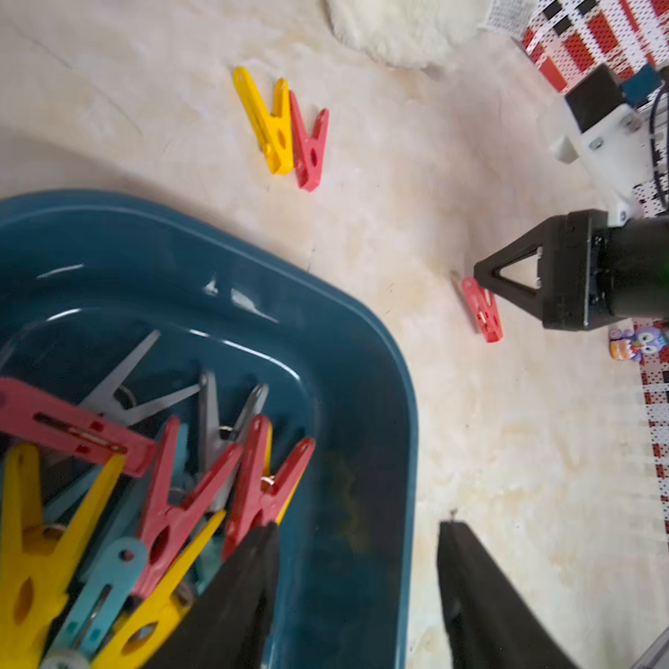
Q1. Seen through the back of a slide of this image, which side holds the pink-red clothespin located at 479,298, right or left? Format: JSON
A1. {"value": "left"}

Q2. Were the pink-red clothespin located at 479,298 and the yellow clothespin located at 270,124 swapped, would the camera then see the pink-red clothespin located at 479,298 to the right or left of the yellow clothespin located at 270,124? Format: JSON
A2. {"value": "left"}

Q3. To make 'the pink-red clothespin located at 479,298 is ___ the camera than the red clothespin located at 259,505' true, which would you put in the blank, farther from or closer to? Format: JSON
A3. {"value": "farther from"}

Q4. Swiping the yellow clothespin located at 270,124 away from the gripper: right or left, from the camera's view? Format: JSON
A4. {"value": "left"}

Q5. In the OpenGL convention, where the camera looks down the negative z axis, which object has the more negative z value, the pink-red clothespin located at 479,298 or the yellow clothespin located at 270,124? Format: JSON
A5. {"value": "the pink-red clothespin"}

